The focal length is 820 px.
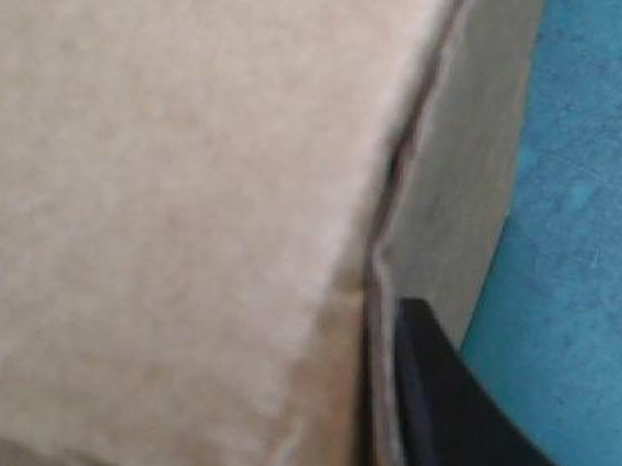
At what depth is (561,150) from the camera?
262mm

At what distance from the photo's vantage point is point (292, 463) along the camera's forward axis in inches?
3.14

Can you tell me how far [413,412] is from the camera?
0.088 metres

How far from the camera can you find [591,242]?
0.828ft

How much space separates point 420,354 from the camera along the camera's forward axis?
0.328 ft

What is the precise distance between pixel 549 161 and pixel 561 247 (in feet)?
0.094

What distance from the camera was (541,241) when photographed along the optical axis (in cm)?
25.6

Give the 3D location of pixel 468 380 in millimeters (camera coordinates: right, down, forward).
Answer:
(18, 17, 97)

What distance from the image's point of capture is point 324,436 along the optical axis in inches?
3.34

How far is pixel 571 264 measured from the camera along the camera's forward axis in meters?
0.252

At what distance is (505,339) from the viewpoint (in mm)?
252

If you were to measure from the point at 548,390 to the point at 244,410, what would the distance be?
0.593 feet

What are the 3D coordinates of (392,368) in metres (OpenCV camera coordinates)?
(0.010, 0.016, 0.099)

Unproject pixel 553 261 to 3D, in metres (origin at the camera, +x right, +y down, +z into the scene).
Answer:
(0.075, 0.009, 0.254)
